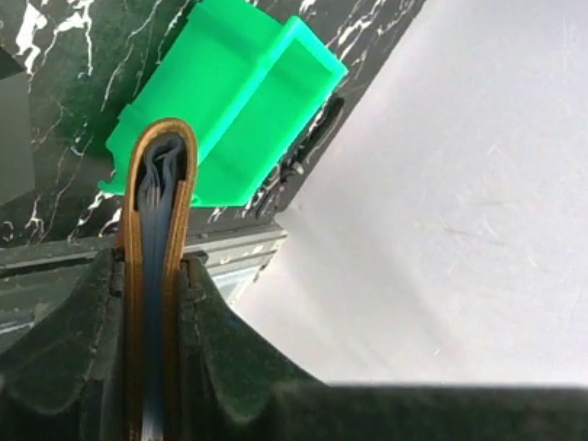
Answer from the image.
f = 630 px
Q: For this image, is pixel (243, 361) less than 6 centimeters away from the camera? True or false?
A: False.
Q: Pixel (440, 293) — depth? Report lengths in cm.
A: 82.7 centimeters.
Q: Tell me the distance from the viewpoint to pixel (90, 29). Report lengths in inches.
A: 14.9 inches.
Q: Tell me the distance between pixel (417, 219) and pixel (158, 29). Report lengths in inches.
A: 19.1 inches.
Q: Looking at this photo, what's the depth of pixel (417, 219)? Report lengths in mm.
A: 828 millimeters.
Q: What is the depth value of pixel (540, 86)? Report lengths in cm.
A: 75.5 centimeters.
